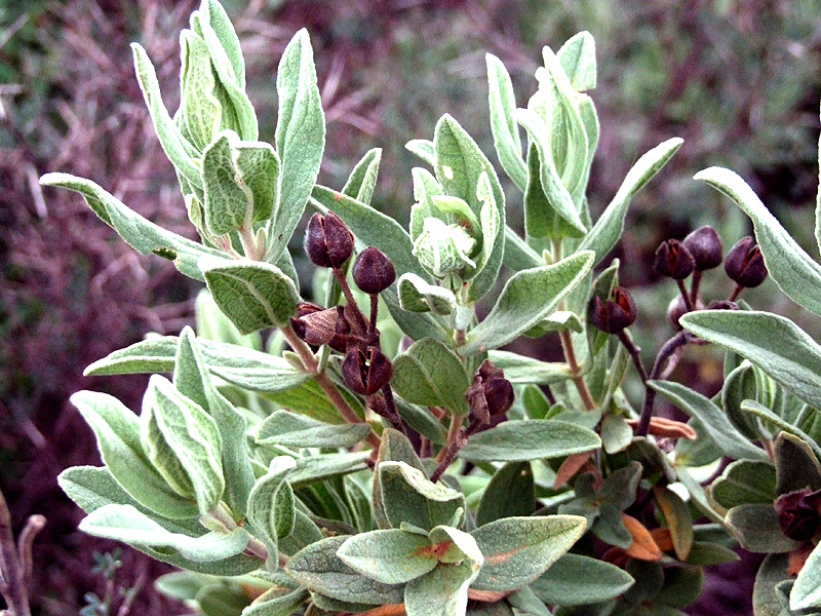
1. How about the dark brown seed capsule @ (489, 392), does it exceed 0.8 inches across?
no
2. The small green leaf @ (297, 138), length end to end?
1.8 inches
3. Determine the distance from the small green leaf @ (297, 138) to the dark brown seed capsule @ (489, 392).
2.5 inches
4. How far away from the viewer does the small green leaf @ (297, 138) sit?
10.4 inches
